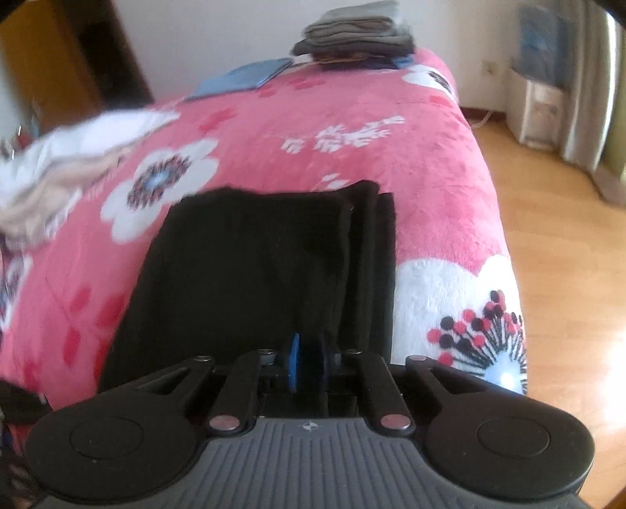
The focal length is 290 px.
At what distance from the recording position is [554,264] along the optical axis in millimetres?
681

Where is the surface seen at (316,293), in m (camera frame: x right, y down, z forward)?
(0.003, 0.021, 0.209)

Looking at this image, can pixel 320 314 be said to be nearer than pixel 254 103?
Yes

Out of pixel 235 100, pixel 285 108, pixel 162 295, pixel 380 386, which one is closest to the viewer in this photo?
pixel 380 386

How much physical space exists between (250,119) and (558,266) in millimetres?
964

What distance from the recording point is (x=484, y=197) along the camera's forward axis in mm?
265

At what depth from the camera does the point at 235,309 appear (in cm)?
21.8

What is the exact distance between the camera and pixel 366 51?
52.9cm

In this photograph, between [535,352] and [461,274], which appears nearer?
[461,274]

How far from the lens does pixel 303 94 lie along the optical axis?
1.712 ft

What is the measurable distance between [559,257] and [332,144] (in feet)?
2.84

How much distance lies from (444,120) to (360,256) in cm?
29.3

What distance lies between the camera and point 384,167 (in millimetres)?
302

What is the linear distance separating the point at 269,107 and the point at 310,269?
0.45 meters

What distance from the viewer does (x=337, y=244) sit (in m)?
0.23

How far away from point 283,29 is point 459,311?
170.5 centimetres

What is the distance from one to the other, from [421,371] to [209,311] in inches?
7.29

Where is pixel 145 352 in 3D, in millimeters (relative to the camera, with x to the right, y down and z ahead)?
(-144, 76, 213)

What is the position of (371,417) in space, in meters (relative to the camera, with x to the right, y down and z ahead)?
(0.013, 0.034, 0.057)

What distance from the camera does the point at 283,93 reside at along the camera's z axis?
562 millimetres

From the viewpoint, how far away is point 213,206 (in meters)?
0.30

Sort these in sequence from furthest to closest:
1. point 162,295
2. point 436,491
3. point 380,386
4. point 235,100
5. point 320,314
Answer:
point 235,100
point 162,295
point 320,314
point 380,386
point 436,491

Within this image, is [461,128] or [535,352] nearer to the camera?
[461,128]
